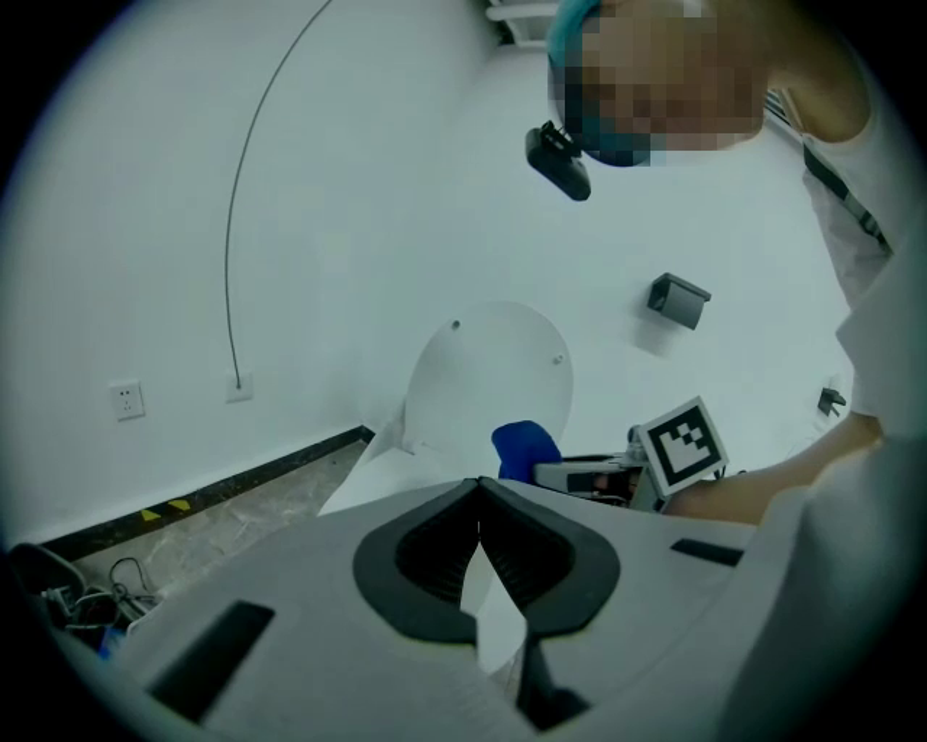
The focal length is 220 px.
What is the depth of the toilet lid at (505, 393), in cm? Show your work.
Physical size ≈ 36.6 cm
Edges: (418, 358), (566, 418)
Size in the image = √((566 - 418)² + (418 - 358)²) = 160 px
Depth = focal length · physical size / size in the image = 220 · 36.6 / 160 = 50.3 cm
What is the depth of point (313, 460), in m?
0.816
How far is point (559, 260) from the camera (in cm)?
69.2
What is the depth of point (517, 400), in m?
0.490
